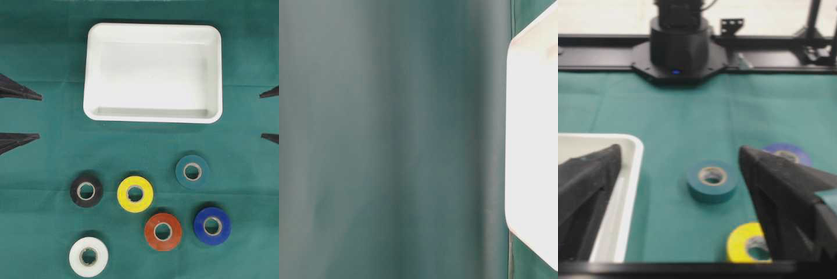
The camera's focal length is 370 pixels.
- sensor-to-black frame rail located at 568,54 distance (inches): 34
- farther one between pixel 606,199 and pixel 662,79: pixel 662,79
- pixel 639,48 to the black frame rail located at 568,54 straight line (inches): 7
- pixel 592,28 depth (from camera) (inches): 100
